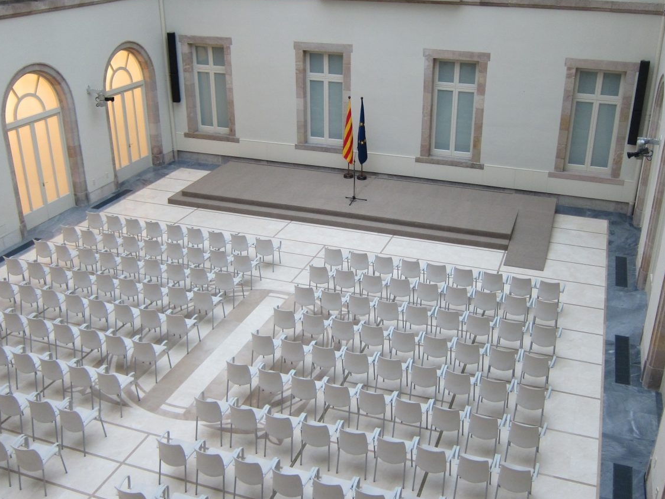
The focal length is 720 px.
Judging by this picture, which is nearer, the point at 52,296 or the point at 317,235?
the point at 52,296

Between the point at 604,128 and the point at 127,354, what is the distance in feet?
37.1

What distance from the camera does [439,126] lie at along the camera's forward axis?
17.2m

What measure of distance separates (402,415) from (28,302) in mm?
6512

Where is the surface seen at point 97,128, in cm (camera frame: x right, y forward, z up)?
(-548, 1681, 283)

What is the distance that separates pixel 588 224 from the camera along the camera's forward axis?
15551 millimetres

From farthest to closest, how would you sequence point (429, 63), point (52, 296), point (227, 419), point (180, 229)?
point (429, 63), point (180, 229), point (52, 296), point (227, 419)

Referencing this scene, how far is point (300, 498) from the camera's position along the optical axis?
7.94 metres

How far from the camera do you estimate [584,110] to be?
1597 cm

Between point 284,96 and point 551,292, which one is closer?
point 551,292

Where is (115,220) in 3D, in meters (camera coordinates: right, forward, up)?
(-4.29, 14.23, 0.57)

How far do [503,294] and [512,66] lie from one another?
6.46 metres

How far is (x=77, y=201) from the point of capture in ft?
54.4

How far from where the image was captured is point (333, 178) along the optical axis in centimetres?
1761

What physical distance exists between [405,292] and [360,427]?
10.4 ft

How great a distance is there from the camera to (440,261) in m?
13.7

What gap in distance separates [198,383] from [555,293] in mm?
5722

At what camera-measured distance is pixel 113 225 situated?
14.3m

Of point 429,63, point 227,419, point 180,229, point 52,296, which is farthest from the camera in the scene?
point 429,63

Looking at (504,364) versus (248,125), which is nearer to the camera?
(504,364)

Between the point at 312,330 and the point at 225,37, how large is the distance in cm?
1031

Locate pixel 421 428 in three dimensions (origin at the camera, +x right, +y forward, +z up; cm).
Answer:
(113, 908, -228)

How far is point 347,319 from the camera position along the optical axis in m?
11.7
